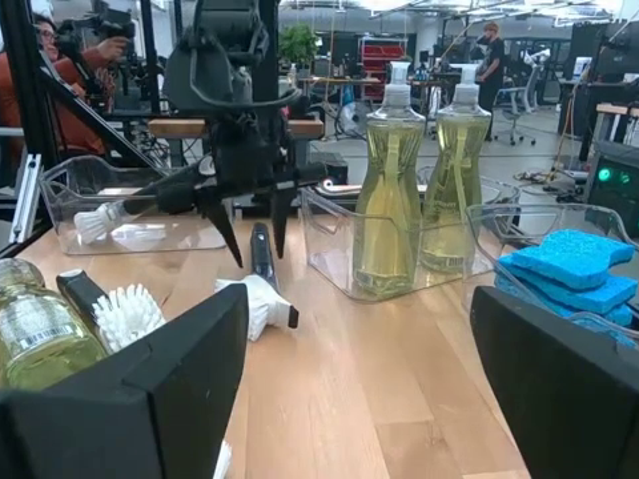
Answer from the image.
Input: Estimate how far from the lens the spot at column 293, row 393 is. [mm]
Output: The spot at column 293, row 393 has a depth from the camera of 361 mm.
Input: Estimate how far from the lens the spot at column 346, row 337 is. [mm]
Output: The spot at column 346, row 337 has a depth from the camera of 439 mm.
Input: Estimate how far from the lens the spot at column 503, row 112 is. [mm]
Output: The spot at column 503, row 112 has a depth from the camera of 4435 mm.
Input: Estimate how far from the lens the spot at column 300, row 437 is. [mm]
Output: The spot at column 300, row 437 has a depth from the camera of 317 mm.
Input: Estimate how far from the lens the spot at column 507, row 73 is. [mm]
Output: The spot at column 507, row 73 has a depth from the camera of 4299 mm.
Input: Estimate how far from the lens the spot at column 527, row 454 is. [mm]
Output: The spot at column 527, row 454 has a depth from the camera of 83 mm.
